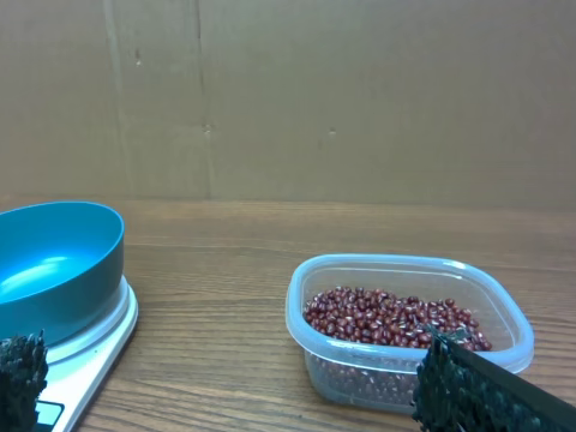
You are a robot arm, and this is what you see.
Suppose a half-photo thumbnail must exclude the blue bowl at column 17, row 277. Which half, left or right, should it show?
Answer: right
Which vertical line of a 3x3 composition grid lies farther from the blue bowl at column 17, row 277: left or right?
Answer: right
